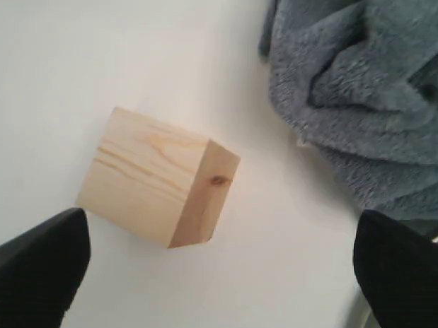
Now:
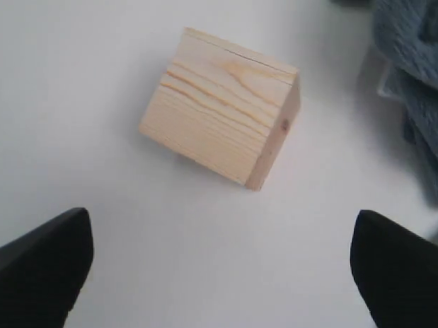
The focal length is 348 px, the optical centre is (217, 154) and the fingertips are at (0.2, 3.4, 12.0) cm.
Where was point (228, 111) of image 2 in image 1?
[151, 180]
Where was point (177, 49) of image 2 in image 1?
[107, 128]
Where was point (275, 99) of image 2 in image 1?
[191, 166]
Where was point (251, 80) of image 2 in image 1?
[170, 150]
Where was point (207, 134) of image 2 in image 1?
[135, 203]
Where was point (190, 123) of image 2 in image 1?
[120, 193]
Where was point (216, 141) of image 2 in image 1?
[142, 208]
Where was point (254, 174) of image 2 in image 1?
[180, 234]
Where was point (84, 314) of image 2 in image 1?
out of view
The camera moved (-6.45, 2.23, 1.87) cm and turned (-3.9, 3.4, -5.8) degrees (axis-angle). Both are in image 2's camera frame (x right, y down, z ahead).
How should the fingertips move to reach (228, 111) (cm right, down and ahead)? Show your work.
In image 1: (151, 180)
Lens distortion: small
With the camera's turn undone = (151, 180) rotated by (3.9, -3.4, 5.8) degrees = (128, 149)
Disparity in x = 128 - 228 = -100 px
Pixels from centre = 128 - 217 = -89 px
Depth = (focal length * move right - pixels from centre * move ahead) / disparity = (348 * (-6.45) - (-89) * 1.87) / (-100) = (-2244.6 - (-166.43)) / (-100) = -2078.17 / (-100) = 20.8 cm
Right of the camera = (x - centre x) * depth / focal length = (228 - 217) * 20.8 / 348 = 0.7 cm
Down from the camera = (y - centre y) * depth / focal length = (111 - 154) * 20.8 / 348 = -2.6 cm
Offset = (right, down, depth) - fingertips = (0.7, -2.6, 20.8) - (0.2, 3.4, 12.0) = (0.5, -6.0, 8.8) cm
Between the fingers? no
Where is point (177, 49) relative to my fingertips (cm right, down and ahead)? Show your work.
In image 1: (107, 128)
Lens distortion: small
With the camera's turn undone = (107, 128) rotated by (3.9, -3.4, 5.8) degrees = (87, 91)
Disparity in x = 87 - 177 = -90 px
Pixels from centre = 87 - 217 = -130 px
Depth = (focal length * move right - pixels from centre * move ahead) / disparity = (348 * (-6.45) - (-130) * 1.87) / (-90) = (-2244.6 - (-243.1)) / (-90) = -2001.5 / (-90) = 22.2 cm
Right of the camera = (x - centre x) * depth / focal length = (177 - 217) * 22.2 / 348 = -2.6 cm
Down from the camera = (y - centre y) * depth / focal length = (49 - 154) * 22.2 / 348 = -6.7 cm
Offset = (right, down, depth) - fingertips = (-2.6, -6.7, 22.2) - (0.2, 3.4, 12.0) = (-2.8, -10.1, 10.2) cm
Between the fingers? no
